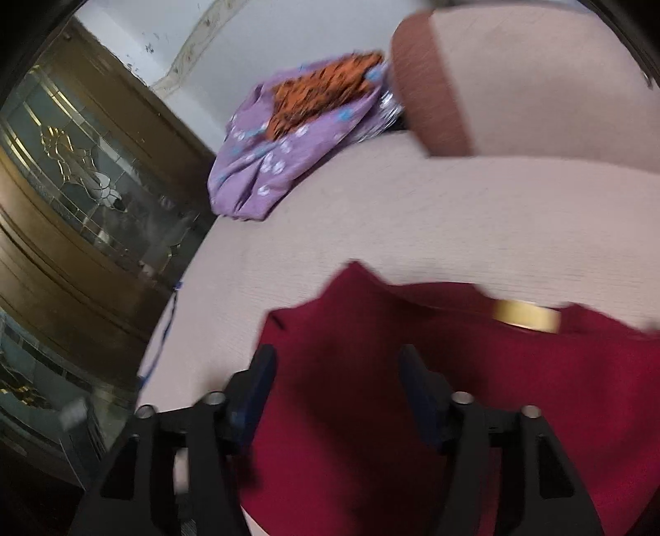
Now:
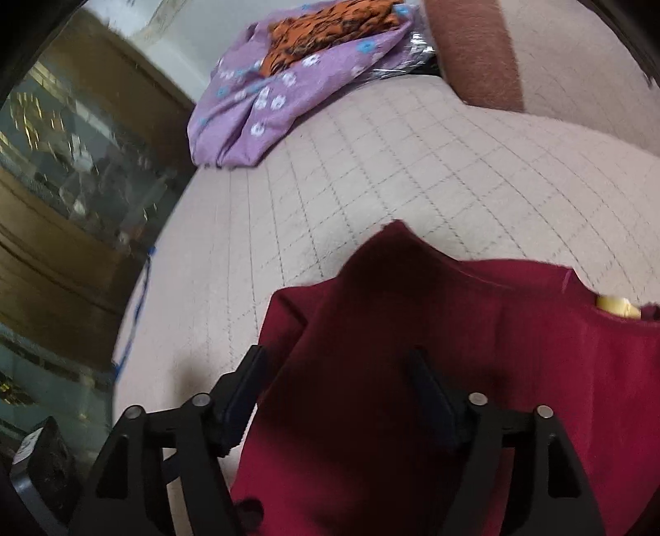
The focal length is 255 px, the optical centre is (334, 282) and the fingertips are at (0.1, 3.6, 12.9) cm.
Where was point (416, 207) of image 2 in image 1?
[379, 248]
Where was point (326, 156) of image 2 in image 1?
[316, 211]
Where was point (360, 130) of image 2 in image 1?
[341, 188]
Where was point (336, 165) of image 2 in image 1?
[322, 219]
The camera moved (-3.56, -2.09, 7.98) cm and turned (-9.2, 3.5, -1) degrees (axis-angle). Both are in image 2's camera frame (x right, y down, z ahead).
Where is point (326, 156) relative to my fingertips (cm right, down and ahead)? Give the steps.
Match in image 1: (316, 211)
Lens distortion: small
With the camera's turn undone = (316, 211) rotated by (9.2, -3.5, 1) degrees = (300, 163)
Shift in x = 300 - 326 = -26 px
Pixels from centre = 300 - 334 = -34 px
Depth = (focal length * move right - pixels from centre * move ahead) / shift = (255 * (-3.56) - (-34) * 7.98) / (-26) = (-907.8 - (-271.32)) / (-26) = -636.48 / (-26) = 24.5 cm
Right of the camera ~ -0.8 cm
Down from the camera ~ -13.2 cm
Offset = (right, down, depth) - fingertips = (-0.8, -13.2, 24.5) - (0.1, 3.6, 12.9) = (-0.9, -16.8, 11.6) cm
If I closed now, would that point be between the fingertips? no
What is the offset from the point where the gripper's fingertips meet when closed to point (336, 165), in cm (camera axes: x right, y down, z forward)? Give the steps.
Match in image 1: (322, 219)
Lens distortion: small
With the camera's turn undone = (322, 219) rotated by (9.2, -3.5, 1) degrees = (307, 173)
Shift in x = 307 - 336 = -29 px
Pixels from centre = 307 - 334 = -27 px
Depth = (focal length * move right - pixels from centre * move ahead) / shift = (255 * (-3.56) - (-27) * 7.98) / (-29) = (-907.8 - (-215.46)) / (-29) = -692.34 / (-29) = 23.9 cm
Right of the camera ~ 0.2 cm
Down from the camera ~ -11.8 cm
Offset = (right, down, depth) - fingertips = (0.2, -11.8, 23.9) - (0.1, 3.6, 12.9) = (0.1, -15.4, 11.0) cm
If I closed now, would that point be between the fingertips? no
